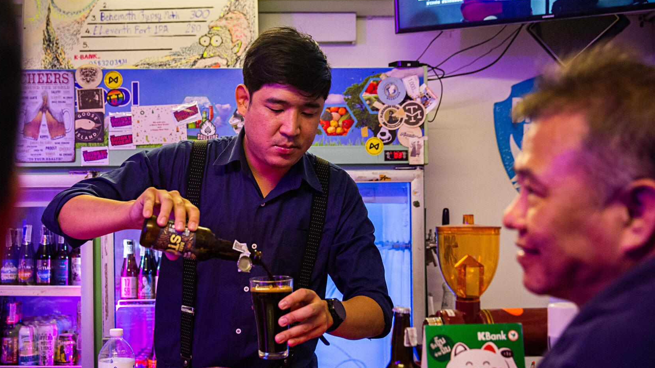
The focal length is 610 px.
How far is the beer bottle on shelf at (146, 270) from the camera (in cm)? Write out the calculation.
Edge pixels: (148, 248), (146, 299)
Real size: about 29.9 cm
Apparent size = sqrt((148 - 146)^2 + (299 - 248)^2) = 51 px
Depth = focal length * real size / apparent size = 610 * 29.9 / 51 = 357.6 cm
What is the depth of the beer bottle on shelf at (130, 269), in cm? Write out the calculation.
Edge pixels: (130, 239), (128, 298)
Real size: about 35.2 cm
Apparent size = sqrt((130 - 128)^2 + (298 - 239)^2) = 59 px
Depth = focal length * real size / apparent size = 610 * 35.2 / 59 = 363.9 cm
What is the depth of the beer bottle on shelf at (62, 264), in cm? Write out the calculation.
Edge pixels: (61, 236), (61, 285)
Real size: about 29.0 cm
Apparent size = 285 - 236 = 49 px
Depth = focal length * real size / apparent size = 610 * 29.0 / 49 = 361.0 cm
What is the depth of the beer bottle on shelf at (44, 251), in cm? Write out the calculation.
Edge pixels: (44, 226), (43, 285)
Real size: about 34.6 cm
Apparent size = sqrt((44 - 43)^2 + (285 - 226)^2) = 59 px
Depth = focal length * real size / apparent size = 610 * 34.6 / 59 = 357.7 cm
